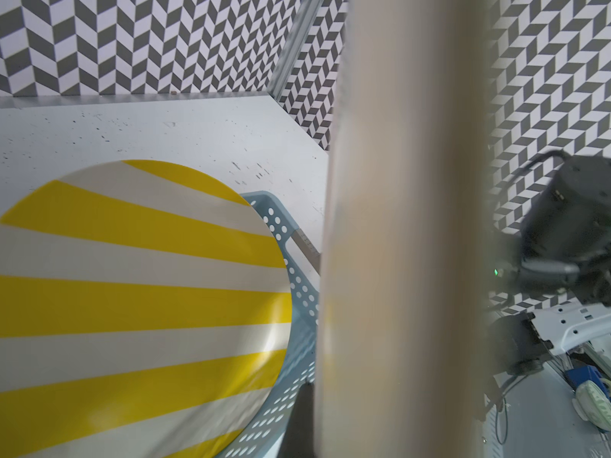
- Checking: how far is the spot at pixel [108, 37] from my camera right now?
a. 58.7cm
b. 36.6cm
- b.
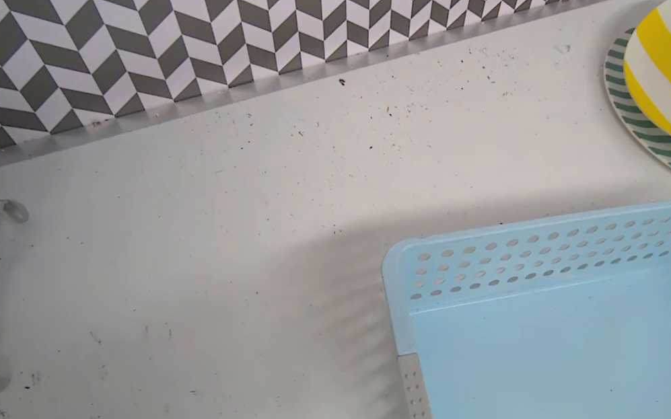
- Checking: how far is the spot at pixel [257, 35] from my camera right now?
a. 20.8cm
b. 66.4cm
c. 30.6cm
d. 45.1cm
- d.
